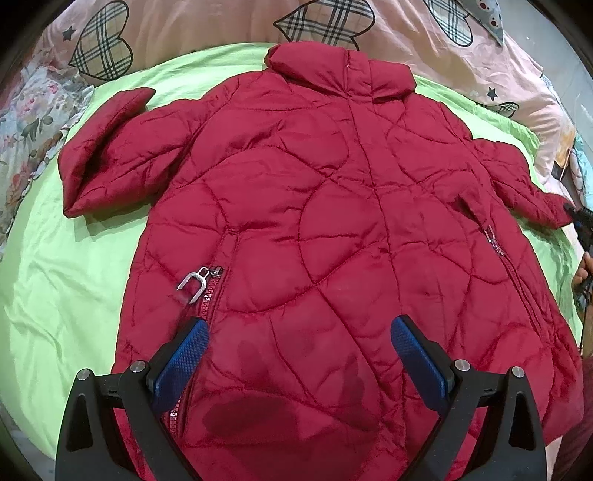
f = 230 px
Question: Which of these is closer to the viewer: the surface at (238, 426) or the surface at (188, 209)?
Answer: The surface at (238, 426)

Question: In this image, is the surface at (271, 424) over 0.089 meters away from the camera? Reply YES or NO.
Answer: YES

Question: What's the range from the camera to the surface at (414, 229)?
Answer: 0.233 meters

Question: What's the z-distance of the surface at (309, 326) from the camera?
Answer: 0.182 meters

